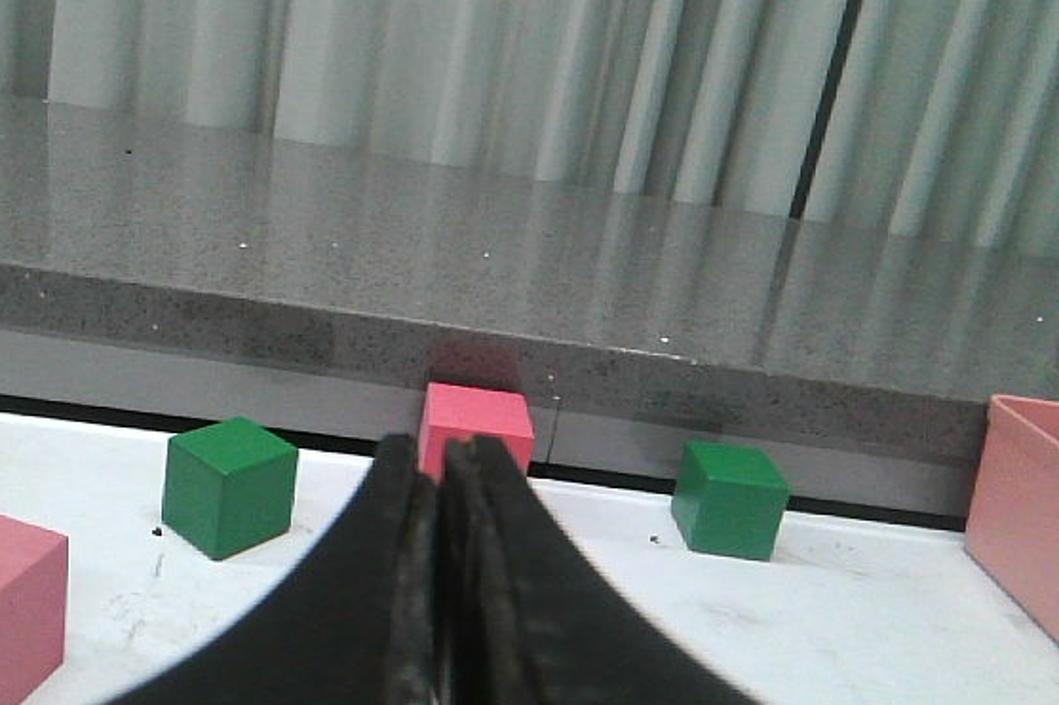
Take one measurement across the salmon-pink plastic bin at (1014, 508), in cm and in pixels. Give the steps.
Physical size ≈ 12.0 cm
Opposite edges: (1012, 398), (1012, 595)
Size in the image = 595 − 398 = 197 px
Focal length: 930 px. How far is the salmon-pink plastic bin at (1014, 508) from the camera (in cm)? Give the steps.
Depth = focal length × physical size / size in the image = 930 × 12.0 / 197 = 56.6 cm
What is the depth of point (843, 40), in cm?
117.3
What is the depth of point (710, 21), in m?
1.17
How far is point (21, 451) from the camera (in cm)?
53.1
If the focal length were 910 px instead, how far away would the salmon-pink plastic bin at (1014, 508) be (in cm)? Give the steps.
Depth = focal length × physical size / size in the image = 910 × 12.0 / 197 = 55.4 cm
